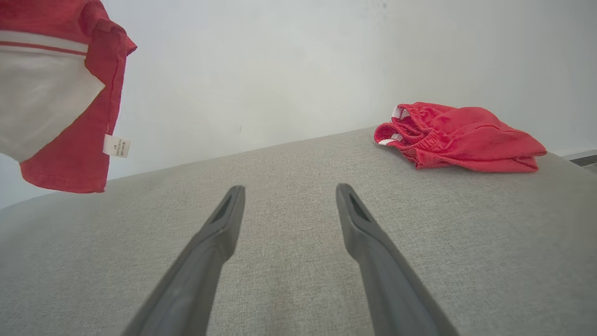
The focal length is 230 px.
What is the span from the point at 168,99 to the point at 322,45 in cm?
38.3

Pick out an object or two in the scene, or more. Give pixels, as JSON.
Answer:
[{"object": "small white care label", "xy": [116, 146]}]

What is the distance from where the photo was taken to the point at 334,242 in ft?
0.692

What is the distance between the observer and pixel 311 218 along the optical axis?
0.789 feet

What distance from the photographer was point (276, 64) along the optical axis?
20.40 inches

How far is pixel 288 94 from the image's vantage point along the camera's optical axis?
1.808ft

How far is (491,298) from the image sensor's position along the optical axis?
153 mm

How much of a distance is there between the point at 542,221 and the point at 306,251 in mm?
212

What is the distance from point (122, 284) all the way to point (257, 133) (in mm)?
453

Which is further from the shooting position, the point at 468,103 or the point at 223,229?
the point at 468,103

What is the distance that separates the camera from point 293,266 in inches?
7.80

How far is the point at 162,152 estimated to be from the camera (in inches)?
23.77

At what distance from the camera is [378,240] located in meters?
0.079

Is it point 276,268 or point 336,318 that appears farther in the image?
point 276,268

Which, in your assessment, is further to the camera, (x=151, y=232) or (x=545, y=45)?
(x=545, y=45)

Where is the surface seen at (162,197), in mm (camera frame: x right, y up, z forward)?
(-198, -17, 327)

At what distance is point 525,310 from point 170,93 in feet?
2.209

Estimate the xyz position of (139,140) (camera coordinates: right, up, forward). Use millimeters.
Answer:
(-416, 117, 584)
